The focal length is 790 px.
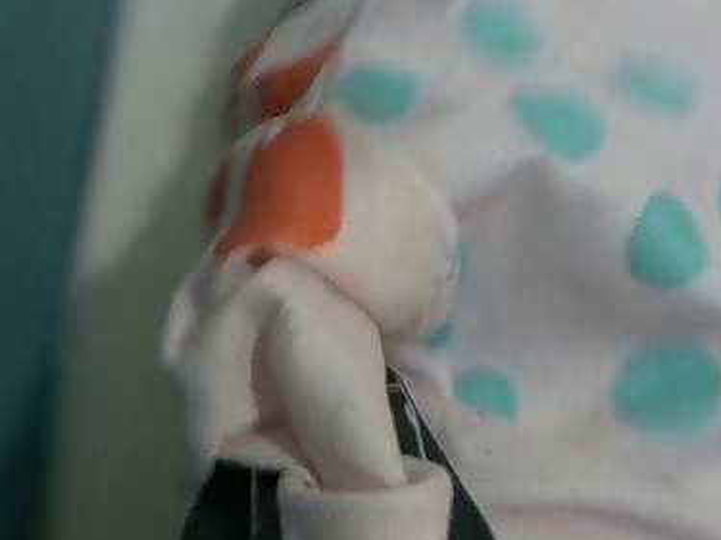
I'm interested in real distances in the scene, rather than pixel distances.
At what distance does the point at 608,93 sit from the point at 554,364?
52 millimetres

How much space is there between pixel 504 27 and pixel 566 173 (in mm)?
37

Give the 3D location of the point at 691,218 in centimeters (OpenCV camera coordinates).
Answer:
(5.2, -0.8, 13.1)

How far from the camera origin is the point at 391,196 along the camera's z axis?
99 millimetres

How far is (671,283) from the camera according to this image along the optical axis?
0.125 metres

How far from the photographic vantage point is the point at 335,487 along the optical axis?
0.240 ft

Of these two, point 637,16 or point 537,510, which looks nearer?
point 537,510

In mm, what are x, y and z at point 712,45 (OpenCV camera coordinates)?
(67, -44, 158)

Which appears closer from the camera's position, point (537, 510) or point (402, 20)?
point (537, 510)

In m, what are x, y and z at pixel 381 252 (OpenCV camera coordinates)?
(0.002, -0.002, 0.094)

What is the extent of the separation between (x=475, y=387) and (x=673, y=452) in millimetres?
28

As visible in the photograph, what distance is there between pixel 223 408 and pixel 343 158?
0.121 ft

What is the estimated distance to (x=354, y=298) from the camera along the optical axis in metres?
0.090

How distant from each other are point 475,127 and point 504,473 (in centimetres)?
5.5

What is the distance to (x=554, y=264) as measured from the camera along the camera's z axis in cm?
12.7

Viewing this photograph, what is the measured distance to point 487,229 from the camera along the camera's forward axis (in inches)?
5.08

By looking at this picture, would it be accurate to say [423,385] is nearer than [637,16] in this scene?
Yes

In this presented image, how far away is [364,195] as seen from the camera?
0.096 meters

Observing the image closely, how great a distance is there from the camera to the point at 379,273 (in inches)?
3.66

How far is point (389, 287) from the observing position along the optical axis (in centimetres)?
9.4
